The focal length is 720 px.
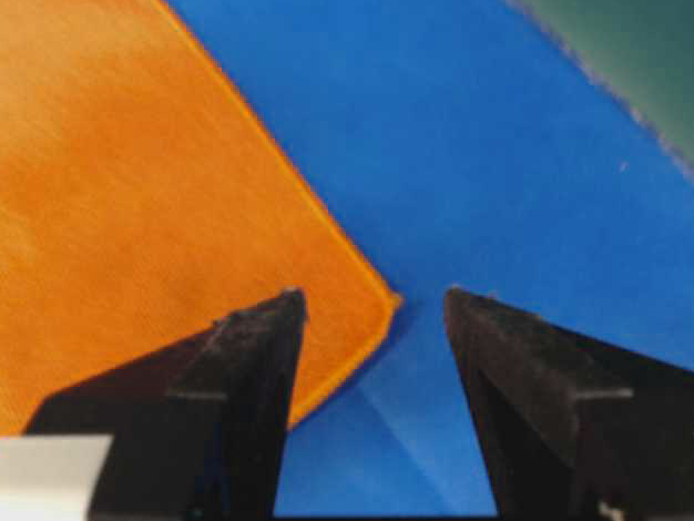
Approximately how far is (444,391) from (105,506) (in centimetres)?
19.5

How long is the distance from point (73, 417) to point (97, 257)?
8.06 inches

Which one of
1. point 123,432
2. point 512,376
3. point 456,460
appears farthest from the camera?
point 456,460

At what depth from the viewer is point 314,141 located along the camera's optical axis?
0.304 m

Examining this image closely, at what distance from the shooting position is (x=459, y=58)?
0.319 metres

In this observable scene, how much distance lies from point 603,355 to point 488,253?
0.183 meters

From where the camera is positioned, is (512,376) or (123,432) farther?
(512,376)

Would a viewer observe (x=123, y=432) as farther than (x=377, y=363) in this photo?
No

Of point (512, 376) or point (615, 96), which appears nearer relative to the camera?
point (512, 376)

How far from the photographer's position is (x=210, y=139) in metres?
0.294

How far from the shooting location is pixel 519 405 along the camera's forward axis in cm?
10.8

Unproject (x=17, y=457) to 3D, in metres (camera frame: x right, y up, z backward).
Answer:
(-0.036, -0.021, -0.077)

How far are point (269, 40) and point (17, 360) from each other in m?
0.173

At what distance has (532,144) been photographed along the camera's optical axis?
0.987 feet

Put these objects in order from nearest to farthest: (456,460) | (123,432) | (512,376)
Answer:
(123,432) → (512,376) → (456,460)

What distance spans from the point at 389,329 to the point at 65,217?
133mm

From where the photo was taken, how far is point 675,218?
0.936 ft

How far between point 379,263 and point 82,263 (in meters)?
0.113

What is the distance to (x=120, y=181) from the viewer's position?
28.6 centimetres

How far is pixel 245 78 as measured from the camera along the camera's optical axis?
0.318m

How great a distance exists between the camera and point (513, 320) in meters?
0.121

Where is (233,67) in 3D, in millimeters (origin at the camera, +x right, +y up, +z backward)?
(-50, 86, -320)

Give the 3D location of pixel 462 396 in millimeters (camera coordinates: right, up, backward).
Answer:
(42, -49, -260)
